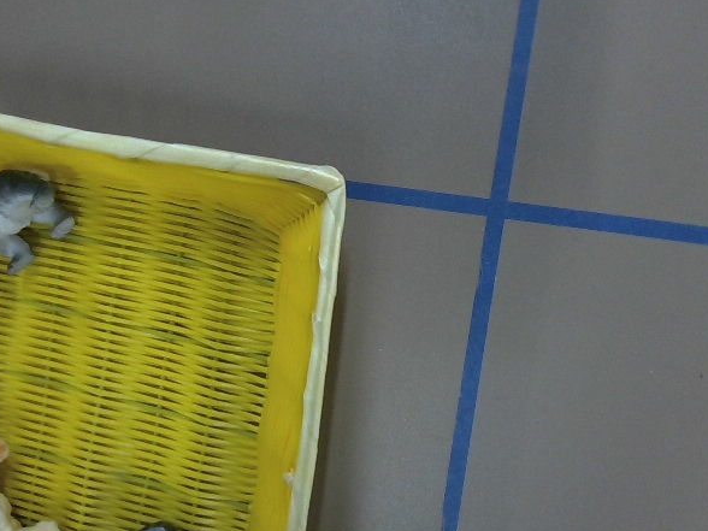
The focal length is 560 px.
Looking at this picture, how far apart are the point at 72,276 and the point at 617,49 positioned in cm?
33.5

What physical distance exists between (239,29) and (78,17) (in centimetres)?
9.9

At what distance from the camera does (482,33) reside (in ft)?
1.018

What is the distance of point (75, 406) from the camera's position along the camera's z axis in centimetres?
33.0

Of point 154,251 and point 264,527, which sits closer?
point 264,527

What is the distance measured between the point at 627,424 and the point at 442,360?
11.0 centimetres

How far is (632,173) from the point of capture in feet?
1.008

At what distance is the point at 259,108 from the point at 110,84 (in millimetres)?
92

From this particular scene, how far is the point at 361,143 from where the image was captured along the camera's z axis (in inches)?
12.56

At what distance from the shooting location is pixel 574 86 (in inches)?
12.10

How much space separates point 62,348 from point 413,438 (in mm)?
214

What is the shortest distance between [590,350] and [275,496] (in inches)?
7.48

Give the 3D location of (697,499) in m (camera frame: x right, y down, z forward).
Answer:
(0.195, 0.132, 0.313)

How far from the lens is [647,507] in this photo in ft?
1.035

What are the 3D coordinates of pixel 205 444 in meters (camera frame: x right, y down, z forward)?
(-0.086, 0.104, 0.324)

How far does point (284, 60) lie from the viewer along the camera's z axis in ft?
1.053

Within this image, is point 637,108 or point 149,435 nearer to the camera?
point 637,108

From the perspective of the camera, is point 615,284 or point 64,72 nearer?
point 615,284

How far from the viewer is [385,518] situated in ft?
1.070

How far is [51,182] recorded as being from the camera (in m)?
0.322

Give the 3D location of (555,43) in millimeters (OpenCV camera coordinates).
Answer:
(112, -123, 307)
